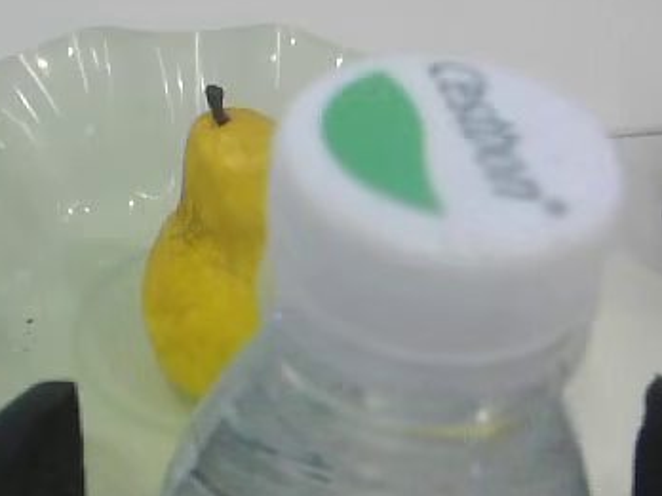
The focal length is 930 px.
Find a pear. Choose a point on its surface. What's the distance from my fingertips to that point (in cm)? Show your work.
Where the fingertips would meet: pixel (360, 445), depth ≈ 12.0 cm
Pear: pixel (200, 276), depth ≈ 25.4 cm
Forward = object depth - fingertip depth = 25.4 - 12.0 = 13.4 cm
Right of the fingertips ≈ -4.1 cm
Down from the fingertips ≈ -1.1 cm
Distance = sqrt(forward^2 + right^2 + down^2) = sqrt(13.4^2 + (-4.1)^2 + (-1.1)^2) = 14.1 cm
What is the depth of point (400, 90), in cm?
8.8
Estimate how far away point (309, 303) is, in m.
0.086
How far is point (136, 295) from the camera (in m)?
0.316
